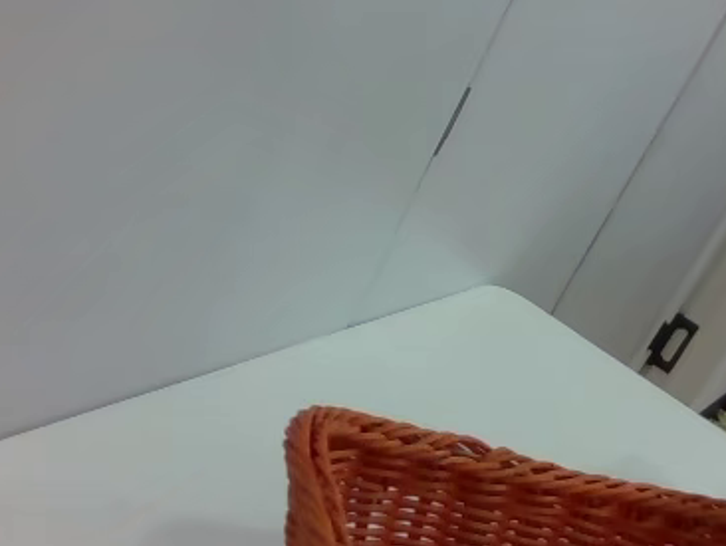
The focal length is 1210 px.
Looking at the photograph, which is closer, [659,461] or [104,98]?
[104,98]

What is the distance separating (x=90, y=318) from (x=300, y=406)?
0.603 feet

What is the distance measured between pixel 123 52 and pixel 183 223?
11.1 centimetres

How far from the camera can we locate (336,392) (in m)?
0.694

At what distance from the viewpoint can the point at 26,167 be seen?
1.364 feet

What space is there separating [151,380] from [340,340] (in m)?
0.188

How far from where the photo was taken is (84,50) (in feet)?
1.328

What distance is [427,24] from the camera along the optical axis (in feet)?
1.922

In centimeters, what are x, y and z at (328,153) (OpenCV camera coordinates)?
(-1.7, -5.7, 58.4)

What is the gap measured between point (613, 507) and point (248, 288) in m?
0.209

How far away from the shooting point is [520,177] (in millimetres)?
816

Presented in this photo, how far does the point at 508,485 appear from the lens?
497mm

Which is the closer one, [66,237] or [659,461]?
[66,237]

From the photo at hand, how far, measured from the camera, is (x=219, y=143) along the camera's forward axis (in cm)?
50.2

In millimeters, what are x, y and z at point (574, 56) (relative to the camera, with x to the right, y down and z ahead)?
(132, -135, 763)

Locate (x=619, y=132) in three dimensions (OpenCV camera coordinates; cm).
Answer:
(19.4, -10.6, 92.2)

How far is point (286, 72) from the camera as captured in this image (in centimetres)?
51.1

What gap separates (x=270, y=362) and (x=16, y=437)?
192 mm

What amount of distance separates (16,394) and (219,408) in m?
0.145

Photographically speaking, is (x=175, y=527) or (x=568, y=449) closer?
(x=175, y=527)

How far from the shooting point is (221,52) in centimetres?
46.5
